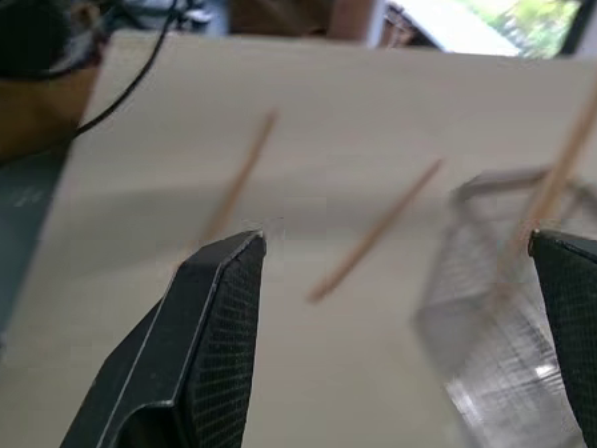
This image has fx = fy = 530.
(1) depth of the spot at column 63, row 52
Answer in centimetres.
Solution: 31.6 centimetres
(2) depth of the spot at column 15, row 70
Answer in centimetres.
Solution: 31.3 centimetres
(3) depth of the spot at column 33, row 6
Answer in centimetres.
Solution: 30.1 centimetres
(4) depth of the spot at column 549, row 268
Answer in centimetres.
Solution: 9.2 centimetres
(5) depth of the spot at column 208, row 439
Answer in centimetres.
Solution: 6.4 centimetres
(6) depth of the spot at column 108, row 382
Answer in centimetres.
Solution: 6.2 centimetres
